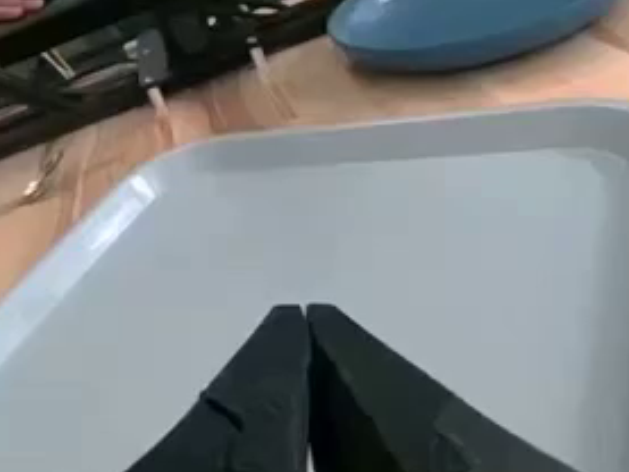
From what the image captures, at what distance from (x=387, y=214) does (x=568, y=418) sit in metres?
0.172

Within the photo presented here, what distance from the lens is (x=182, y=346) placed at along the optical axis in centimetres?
37.2

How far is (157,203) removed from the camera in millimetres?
517

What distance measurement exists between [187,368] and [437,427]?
0.298 meters

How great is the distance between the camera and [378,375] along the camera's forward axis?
3.24 inches

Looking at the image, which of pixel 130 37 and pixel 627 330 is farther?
pixel 130 37

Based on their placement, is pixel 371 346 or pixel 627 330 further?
pixel 627 330

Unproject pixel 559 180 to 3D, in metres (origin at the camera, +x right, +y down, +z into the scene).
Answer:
(0.127, -0.030, 0.400)

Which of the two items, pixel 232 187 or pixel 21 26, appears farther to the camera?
pixel 21 26

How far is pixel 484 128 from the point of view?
44.3cm

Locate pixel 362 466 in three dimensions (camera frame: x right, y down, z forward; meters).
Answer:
(0.005, 0.023, 0.076)

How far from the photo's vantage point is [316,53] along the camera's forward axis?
69.6 cm

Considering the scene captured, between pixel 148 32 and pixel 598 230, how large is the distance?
580mm

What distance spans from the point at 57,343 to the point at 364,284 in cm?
17.5

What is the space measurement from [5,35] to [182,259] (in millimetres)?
729

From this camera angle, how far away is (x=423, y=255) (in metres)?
0.381

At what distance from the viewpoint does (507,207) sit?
39.4 centimetres

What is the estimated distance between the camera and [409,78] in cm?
57.8

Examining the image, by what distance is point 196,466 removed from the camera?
0.061m

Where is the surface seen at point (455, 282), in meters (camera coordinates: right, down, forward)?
(0.065, 0.021, 0.355)

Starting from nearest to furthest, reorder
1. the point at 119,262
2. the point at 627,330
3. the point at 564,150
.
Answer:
the point at 627,330 → the point at 564,150 → the point at 119,262

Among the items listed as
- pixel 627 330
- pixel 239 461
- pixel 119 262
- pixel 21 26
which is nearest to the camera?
pixel 239 461

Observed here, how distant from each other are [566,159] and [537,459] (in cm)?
37.2
